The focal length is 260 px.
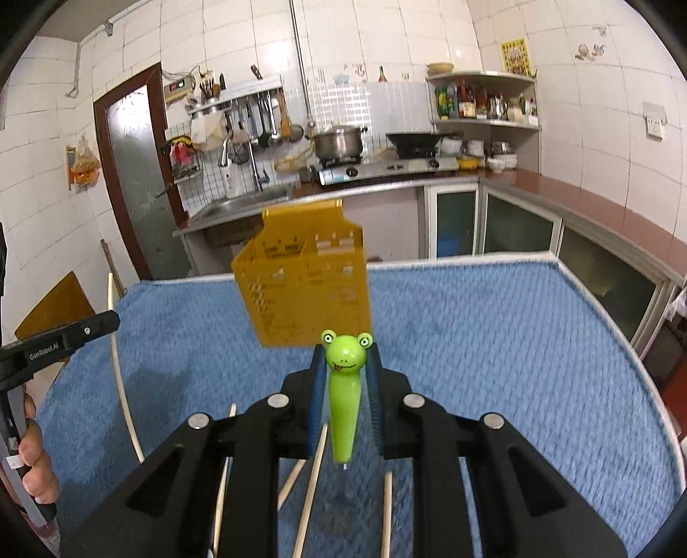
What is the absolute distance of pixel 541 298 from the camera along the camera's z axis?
33.8 cm

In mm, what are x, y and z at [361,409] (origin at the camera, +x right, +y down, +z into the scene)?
(17, 129, 247)

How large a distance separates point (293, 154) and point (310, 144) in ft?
0.392

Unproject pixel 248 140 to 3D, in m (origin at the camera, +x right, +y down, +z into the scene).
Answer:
(-0.524, -0.773, 1.227)

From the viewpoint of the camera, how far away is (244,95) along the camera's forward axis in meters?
1.163

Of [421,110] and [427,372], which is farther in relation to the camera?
[421,110]

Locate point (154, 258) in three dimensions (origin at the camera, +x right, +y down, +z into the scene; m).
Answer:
(-1.470, -0.183, 1.662)

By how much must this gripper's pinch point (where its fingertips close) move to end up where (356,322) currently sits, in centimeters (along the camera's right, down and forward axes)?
(1.3, 1.2, 18.3)

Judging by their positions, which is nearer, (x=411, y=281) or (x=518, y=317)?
(x=518, y=317)

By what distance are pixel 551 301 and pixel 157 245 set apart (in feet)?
7.176

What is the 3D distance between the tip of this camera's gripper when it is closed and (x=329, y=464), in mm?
146

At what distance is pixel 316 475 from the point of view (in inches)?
7.32

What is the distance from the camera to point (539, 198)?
792 millimetres

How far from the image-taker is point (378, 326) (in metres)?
0.353

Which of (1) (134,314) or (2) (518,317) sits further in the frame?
(1) (134,314)

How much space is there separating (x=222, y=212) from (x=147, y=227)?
0.940 meters

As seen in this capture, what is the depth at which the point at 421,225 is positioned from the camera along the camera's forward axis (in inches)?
50.77

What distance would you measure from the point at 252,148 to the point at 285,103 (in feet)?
1.124

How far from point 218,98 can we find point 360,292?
1.601 metres

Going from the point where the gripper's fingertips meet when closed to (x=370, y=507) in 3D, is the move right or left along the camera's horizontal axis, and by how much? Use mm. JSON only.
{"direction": "right", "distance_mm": 20}

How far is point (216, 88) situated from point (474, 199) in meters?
1.612

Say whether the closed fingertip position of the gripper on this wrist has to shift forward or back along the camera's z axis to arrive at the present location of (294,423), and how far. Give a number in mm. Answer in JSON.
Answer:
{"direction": "back", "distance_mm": 60}

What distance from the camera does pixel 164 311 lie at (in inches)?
17.65

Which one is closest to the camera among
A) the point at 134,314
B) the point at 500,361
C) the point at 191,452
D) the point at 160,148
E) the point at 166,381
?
the point at 191,452

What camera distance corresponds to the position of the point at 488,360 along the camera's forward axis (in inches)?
10.62

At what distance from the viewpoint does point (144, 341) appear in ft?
1.224

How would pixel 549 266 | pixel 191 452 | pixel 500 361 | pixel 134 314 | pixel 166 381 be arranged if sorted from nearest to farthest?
pixel 191 452
pixel 500 361
pixel 166 381
pixel 549 266
pixel 134 314
